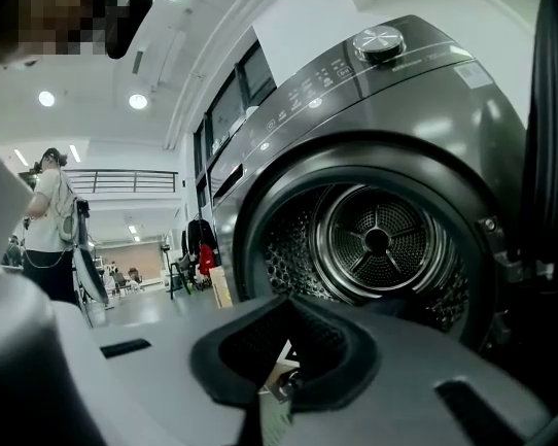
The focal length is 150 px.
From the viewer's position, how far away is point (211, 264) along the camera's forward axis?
8.841 feet

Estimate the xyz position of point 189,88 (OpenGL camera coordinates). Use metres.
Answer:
(-2.318, 3.413, -2.891)

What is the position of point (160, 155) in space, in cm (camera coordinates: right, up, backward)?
(-403.8, 226.3, -428.6)

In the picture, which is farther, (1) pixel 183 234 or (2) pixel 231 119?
(1) pixel 183 234

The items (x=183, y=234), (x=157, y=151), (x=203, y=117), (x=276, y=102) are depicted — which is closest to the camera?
(x=276, y=102)

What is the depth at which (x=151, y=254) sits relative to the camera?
3901 millimetres

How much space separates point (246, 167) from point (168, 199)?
16.824 ft

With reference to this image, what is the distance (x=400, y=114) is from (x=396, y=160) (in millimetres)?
49

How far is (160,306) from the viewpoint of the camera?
6.250 feet

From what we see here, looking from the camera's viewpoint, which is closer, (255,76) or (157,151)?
(255,76)

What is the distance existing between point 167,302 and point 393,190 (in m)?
3.069

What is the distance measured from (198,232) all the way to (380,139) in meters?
3.271

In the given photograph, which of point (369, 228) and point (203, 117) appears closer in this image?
point (369, 228)

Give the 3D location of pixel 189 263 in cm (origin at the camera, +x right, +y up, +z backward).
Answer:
(-177.4, -80.1, -283.0)

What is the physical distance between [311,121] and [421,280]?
25.19 inches

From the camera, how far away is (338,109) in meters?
0.155

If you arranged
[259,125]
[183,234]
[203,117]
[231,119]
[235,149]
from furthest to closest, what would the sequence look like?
1. [203,117]
2. [183,234]
3. [231,119]
4. [235,149]
5. [259,125]

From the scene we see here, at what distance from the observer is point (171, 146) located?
4488 millimetres

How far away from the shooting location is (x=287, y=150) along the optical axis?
21.0 cm

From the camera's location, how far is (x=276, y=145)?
0.224 metres

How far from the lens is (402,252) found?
1.590ft

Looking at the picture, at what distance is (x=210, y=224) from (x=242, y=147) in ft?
10.828

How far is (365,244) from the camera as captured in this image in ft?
1.904
